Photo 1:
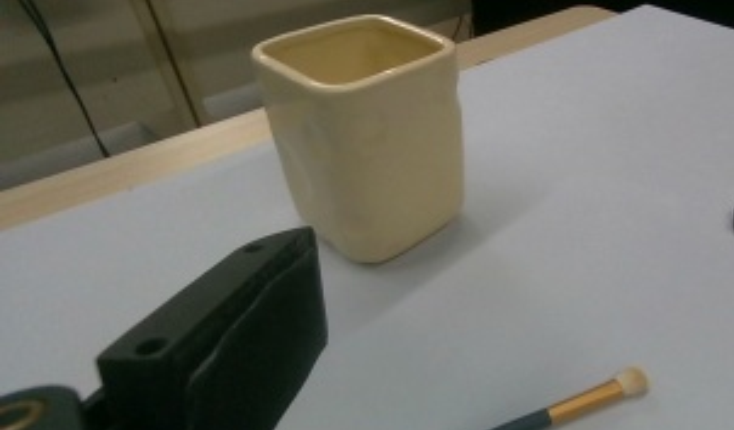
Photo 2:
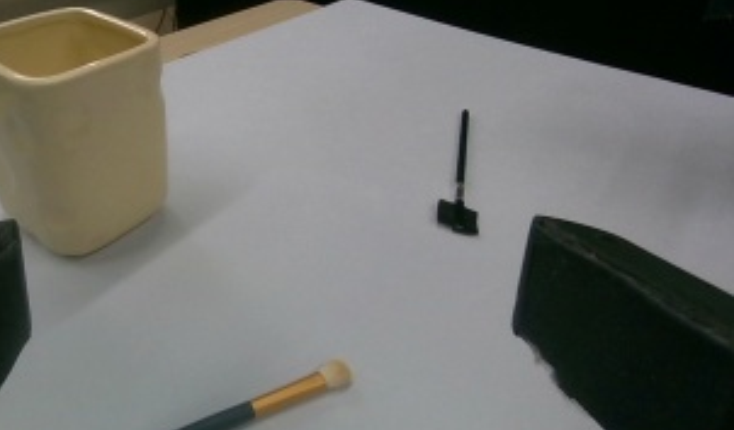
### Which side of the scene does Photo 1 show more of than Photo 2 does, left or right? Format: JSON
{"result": "left"}

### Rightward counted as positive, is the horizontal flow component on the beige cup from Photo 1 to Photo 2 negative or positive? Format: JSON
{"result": "negative"}

